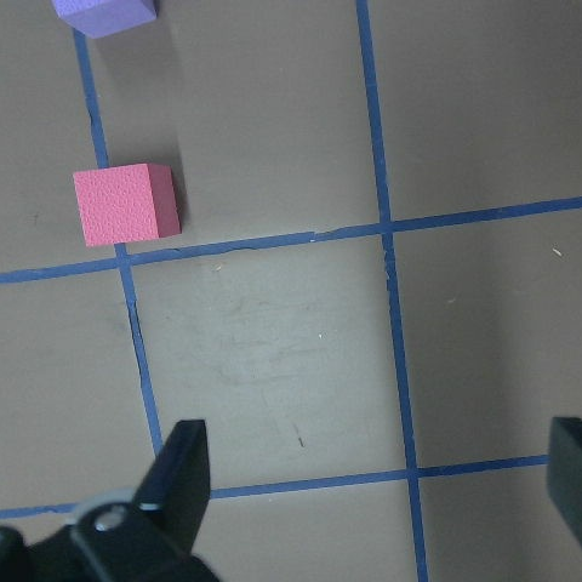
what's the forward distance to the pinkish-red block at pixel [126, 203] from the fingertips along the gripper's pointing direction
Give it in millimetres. Around 295 mm
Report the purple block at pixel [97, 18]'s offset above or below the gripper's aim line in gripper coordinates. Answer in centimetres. Up by 18.6 cm
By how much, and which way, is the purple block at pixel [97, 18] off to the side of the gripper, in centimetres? Left by 20.5 cm
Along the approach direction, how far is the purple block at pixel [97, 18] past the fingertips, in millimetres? Around 321 mm
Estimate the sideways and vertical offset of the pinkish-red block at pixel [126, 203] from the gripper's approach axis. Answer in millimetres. Left by 183 mm; up by 46 mm
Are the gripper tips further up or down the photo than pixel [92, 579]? Up
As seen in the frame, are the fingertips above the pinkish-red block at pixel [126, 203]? No
